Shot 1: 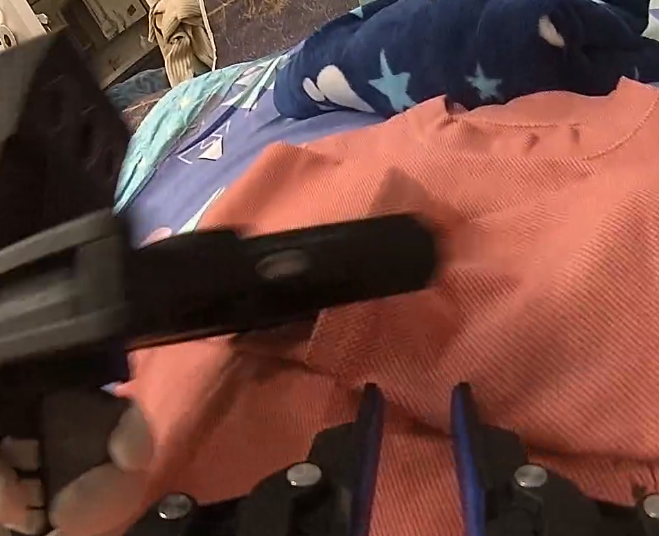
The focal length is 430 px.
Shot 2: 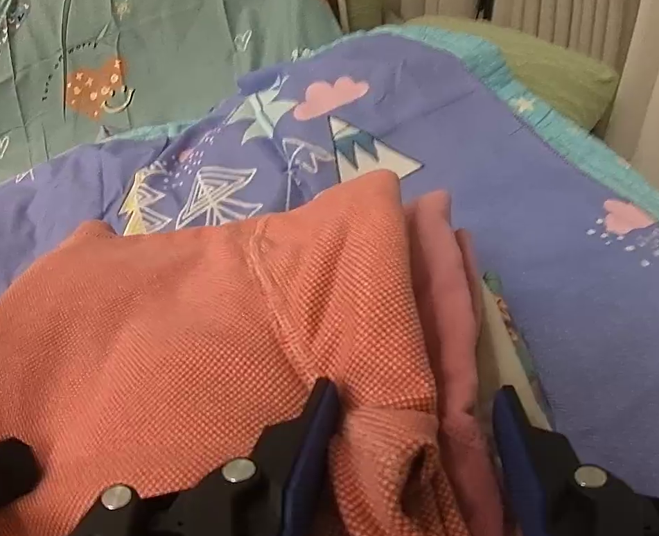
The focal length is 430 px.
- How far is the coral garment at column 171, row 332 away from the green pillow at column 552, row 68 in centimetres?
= 53.9
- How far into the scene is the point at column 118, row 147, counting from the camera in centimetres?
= 56.6
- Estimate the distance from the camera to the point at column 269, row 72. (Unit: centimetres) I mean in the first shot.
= 65.9
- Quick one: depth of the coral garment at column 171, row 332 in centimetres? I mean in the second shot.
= 13.3
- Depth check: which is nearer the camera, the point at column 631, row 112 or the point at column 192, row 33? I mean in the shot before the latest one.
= point at column 631, row 112
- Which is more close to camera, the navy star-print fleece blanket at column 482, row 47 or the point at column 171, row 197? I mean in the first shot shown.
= navy star-print fleece blanket at column 482, row 47
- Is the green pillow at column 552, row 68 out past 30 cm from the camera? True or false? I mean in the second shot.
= true
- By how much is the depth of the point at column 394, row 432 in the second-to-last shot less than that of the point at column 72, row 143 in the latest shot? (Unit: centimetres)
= 61.7
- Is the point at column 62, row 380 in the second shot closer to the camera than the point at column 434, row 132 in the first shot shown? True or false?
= true
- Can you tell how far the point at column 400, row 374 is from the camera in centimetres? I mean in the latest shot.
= 9.5
